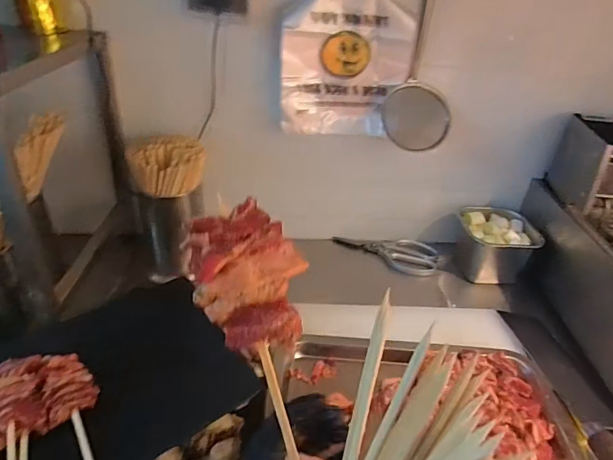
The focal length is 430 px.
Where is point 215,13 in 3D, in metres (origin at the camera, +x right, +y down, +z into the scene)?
(-0.128, -0.308, 0.599)

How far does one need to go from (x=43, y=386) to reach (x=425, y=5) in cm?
67.1

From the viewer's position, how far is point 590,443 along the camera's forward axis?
48.4cm

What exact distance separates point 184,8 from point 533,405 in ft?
2.315

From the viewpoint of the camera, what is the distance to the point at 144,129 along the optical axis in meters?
0.720

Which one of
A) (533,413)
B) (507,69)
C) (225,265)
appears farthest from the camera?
(507,69)

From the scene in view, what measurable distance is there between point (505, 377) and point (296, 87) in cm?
50.4

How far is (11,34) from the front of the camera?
56.9 centimetres

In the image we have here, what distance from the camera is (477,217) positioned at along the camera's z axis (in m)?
0.762

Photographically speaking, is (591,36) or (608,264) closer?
(608,264)

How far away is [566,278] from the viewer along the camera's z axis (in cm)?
67.1

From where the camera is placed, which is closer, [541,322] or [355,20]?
[355,20]

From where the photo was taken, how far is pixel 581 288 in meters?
0.638

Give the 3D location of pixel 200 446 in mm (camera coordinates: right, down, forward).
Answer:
(-106, 218, 451)

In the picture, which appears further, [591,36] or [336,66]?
[591,36]

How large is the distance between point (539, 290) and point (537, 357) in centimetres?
12.6

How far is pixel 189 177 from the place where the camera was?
0.641 metres

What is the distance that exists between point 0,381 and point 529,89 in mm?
1078

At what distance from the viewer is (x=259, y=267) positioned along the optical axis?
0.239 meters

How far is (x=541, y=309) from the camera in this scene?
0.696 m

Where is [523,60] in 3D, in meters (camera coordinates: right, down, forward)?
(0.534, -0.418, 1.002)

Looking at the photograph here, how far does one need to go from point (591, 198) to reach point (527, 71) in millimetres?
488

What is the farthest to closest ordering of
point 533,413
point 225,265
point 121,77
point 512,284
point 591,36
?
1. point 591,36
2. point 512,284
3. point 121,77
4. point 533,413
5. point 225,265
